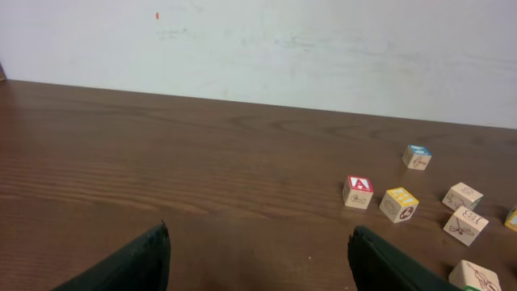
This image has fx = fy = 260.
I'm about to grab the white snail block at (399, 203). How wide is it? I need it in meters. A rough figure will do. Answer: Just about 0.04 m.
Camera-to-whitish block at (465, 225) range? I need it in meters. A rough figure will do. Answer: 0.31 m, roughly.
